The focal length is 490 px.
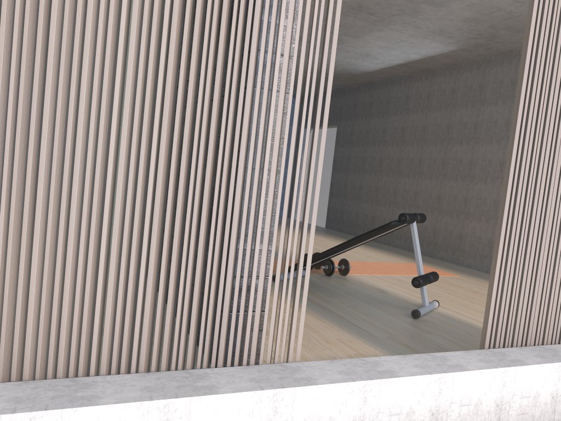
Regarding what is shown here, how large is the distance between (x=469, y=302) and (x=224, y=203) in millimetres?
3378

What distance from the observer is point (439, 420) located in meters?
1.80

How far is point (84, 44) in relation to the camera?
1.36 meters

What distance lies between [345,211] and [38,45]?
26.5 feet

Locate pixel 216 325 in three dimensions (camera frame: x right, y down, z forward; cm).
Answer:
(-21, 38, 161)

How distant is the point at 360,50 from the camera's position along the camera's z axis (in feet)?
22.0

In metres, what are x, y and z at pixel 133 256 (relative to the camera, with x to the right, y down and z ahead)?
(-0.44, 0.14, 1.47)

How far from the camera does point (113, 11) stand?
137 centimetres

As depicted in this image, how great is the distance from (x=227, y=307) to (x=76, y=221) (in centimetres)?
55

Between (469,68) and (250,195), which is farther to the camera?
(469,68)

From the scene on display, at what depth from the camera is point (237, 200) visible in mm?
1593

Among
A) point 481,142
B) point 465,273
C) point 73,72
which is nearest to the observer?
point 73,72

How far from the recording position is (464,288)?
491cm

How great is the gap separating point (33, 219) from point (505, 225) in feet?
6.05

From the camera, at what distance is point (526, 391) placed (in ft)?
6.53

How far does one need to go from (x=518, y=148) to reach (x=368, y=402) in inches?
50.0

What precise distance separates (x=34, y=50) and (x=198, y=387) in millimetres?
1060

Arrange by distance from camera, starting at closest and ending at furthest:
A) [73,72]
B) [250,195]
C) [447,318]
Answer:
[73,72], [250,195], [447,318]

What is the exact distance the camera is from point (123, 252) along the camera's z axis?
1459 millimetres

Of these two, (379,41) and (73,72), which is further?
(379,41)

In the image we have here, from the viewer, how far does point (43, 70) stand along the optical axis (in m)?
1.34

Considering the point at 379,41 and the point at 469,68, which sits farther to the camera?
the point at 469,68

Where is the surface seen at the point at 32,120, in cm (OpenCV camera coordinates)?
(-68, -24, 132)
